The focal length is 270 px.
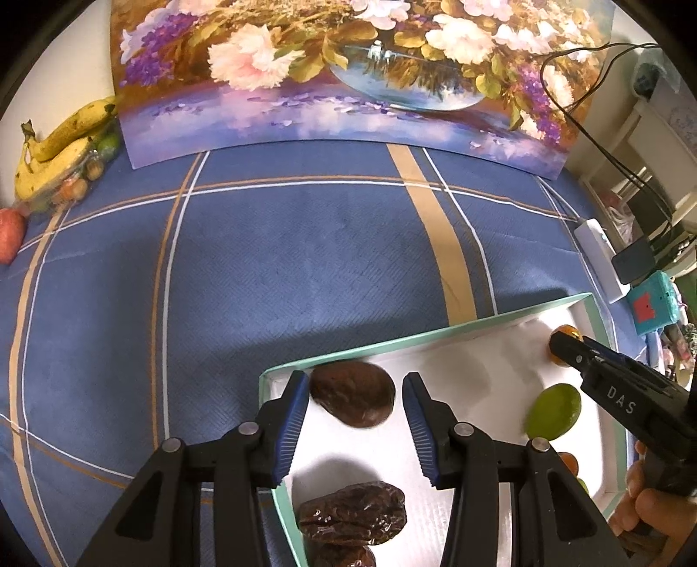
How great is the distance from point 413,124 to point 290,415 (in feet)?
0.941

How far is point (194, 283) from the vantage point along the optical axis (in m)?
0.157

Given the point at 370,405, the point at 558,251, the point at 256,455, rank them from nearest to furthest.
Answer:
the point at 256,455 < the point at 370,405 < the point at 558,251

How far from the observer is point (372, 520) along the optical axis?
0.097 meters

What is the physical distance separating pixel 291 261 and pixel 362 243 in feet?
0.167

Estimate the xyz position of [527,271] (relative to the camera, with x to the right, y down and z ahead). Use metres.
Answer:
(0.160, -0.033, 0.205)

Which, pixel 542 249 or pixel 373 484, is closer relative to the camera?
pixel 373 484

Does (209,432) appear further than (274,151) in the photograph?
No

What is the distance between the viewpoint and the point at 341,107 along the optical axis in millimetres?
208

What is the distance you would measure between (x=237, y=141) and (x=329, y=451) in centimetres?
27.9

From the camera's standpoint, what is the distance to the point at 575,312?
199 mm

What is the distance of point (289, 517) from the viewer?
0.322 ft

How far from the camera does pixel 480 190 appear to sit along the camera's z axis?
24.1cm

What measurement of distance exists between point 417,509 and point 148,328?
20.6 centimetres

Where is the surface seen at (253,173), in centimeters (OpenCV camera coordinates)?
(-8.7, -11.6, 20.2)

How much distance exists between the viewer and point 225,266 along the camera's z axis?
0.165m

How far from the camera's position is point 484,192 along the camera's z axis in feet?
0.793
